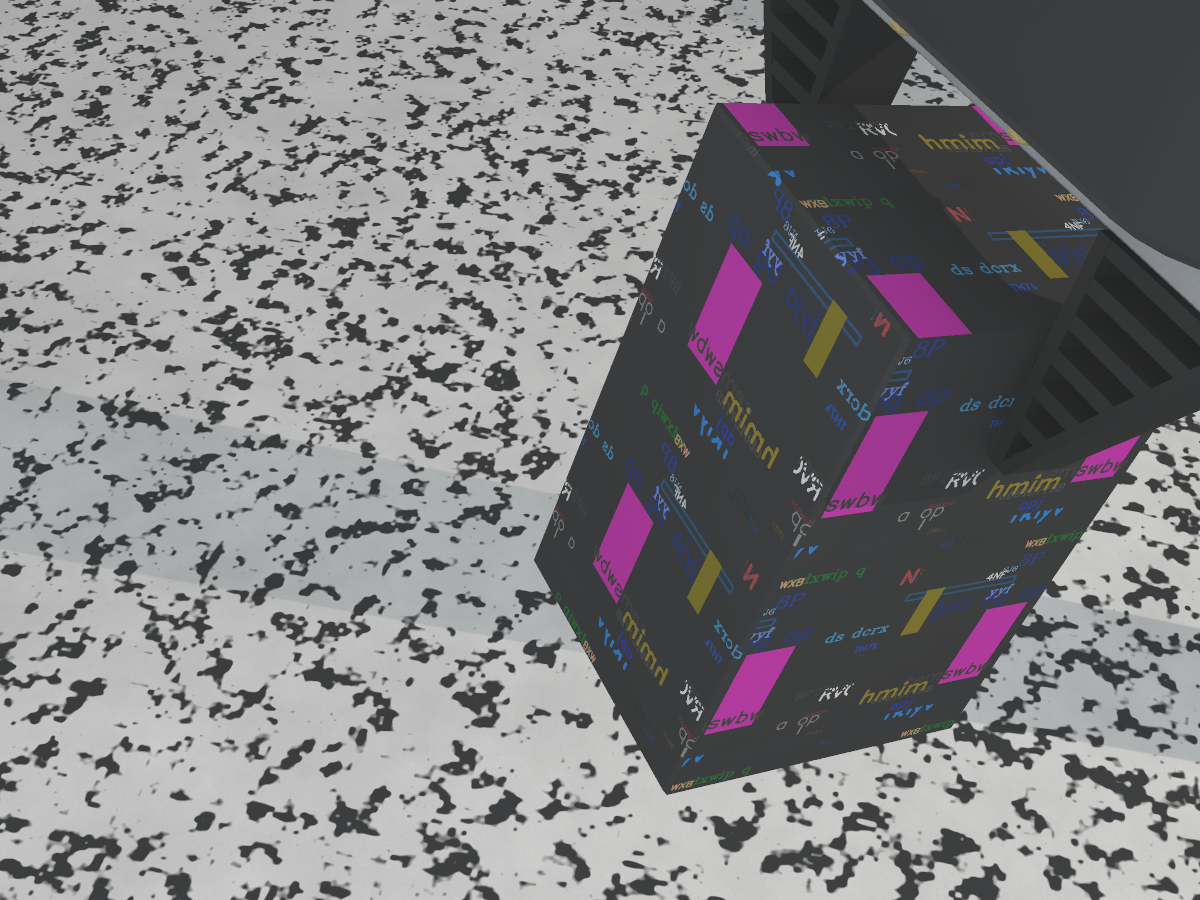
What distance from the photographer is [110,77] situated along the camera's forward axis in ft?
3.562

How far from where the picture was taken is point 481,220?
3.203 feet

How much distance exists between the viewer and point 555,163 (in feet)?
3.347

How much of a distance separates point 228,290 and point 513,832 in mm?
384

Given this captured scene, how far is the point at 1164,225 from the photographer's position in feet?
0.805

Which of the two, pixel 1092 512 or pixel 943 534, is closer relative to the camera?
pixel 943 534

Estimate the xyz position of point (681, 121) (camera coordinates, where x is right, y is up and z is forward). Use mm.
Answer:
(50, 202, 1056)

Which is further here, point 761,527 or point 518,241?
point 518,241

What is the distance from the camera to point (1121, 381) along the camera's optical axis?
265 millimetres

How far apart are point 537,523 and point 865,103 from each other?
48.9 cm

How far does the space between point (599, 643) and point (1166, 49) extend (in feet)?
0.550

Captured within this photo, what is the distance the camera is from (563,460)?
83.1 cm

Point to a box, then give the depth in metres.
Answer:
[824,440], 0.283 metres

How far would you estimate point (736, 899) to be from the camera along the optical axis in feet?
2.140

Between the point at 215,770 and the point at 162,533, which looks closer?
the point at 215,770

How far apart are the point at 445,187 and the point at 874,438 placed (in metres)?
0.749

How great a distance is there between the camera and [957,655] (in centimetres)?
35.0

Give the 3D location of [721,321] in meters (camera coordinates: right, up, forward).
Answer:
(0.022, 0.023, 0.305)
